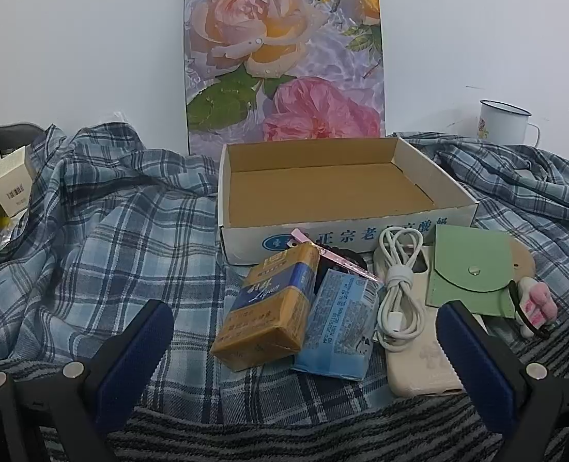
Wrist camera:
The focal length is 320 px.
camera to point 451,415 distance pls
Measure in centimetres. Tell me briefly. Roughly 13.6 centimetres.
What's the camera's distance to point 327,345, in centimetres? Tell me briefly. 16.9 centimetres.
Would point 363,323 be farther from the viewpoint than point 509,169? (yes/no) No
